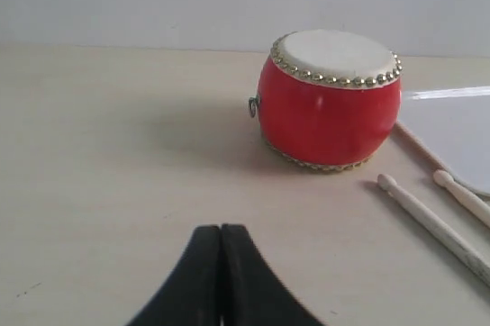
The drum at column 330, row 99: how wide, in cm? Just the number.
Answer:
13.4
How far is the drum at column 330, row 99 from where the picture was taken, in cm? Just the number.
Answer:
38.4
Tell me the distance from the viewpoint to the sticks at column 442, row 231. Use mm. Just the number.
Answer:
373
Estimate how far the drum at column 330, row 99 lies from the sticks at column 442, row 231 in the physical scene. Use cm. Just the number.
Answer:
14.4
